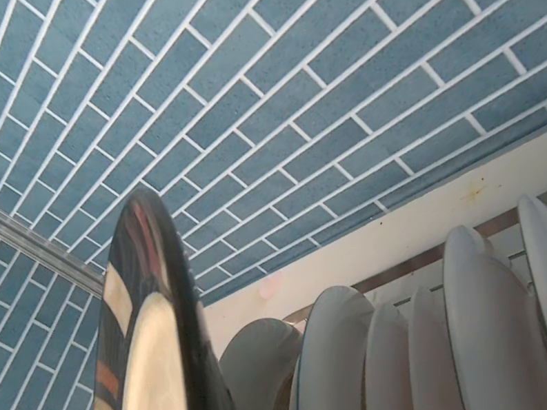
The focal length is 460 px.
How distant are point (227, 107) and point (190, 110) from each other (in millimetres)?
52

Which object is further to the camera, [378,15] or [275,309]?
[275,309]

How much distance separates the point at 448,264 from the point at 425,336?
0.151 ft

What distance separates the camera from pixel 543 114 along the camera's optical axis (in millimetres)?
544

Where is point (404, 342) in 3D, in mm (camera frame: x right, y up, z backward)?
(77, -78, -284)

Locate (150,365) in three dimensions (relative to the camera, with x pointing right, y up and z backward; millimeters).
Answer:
(-47, -58, -172)

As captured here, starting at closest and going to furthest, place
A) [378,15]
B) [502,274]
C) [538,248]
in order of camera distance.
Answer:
1. [538,248]
2. [502,274]
3. [378,15]

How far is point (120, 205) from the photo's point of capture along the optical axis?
0.77 meters

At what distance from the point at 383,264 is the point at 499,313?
0.38 metres

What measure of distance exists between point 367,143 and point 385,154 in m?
0.03

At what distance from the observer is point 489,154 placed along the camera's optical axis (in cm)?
58.7

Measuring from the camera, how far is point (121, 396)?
7.82 inches

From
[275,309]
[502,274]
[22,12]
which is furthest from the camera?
[275,309]

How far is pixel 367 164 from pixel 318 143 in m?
0.07

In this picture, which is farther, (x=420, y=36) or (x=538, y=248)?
(x=420, y=36)

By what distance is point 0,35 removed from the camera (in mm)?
574

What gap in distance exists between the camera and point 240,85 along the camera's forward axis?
573mm

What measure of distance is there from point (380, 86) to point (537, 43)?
0.482ft

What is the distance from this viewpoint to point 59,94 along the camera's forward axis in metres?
0.62

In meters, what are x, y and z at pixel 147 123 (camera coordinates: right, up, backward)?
(-0.174, 0.103, -0.636)

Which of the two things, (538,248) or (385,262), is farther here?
(385,262)

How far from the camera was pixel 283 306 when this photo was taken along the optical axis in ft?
2.29

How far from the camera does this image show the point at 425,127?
0.58 meters
